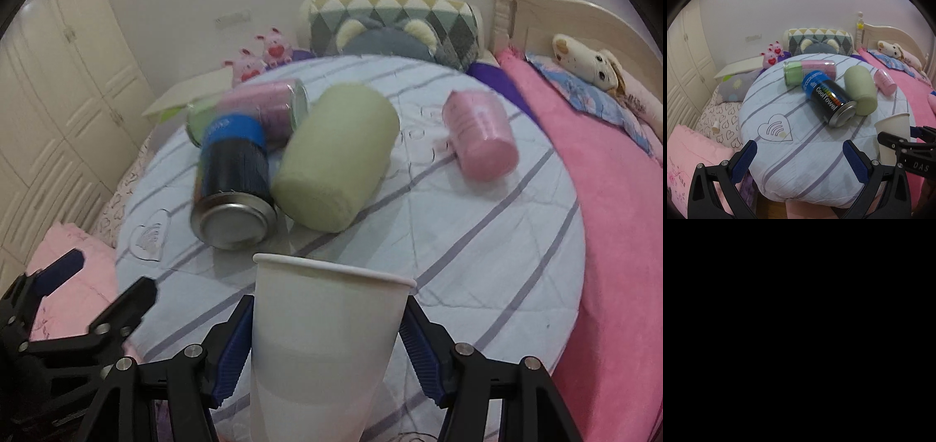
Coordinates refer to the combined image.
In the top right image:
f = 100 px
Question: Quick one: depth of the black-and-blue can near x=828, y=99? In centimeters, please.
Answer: 15.9

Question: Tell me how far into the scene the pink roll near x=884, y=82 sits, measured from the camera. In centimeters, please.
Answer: 21.2

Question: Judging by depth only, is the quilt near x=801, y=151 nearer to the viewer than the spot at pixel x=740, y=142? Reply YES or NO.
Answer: YES

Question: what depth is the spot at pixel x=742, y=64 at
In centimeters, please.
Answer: 111.9

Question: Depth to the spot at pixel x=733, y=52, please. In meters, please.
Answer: 1.137

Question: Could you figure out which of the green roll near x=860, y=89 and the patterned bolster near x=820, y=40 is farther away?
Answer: patterned bolster

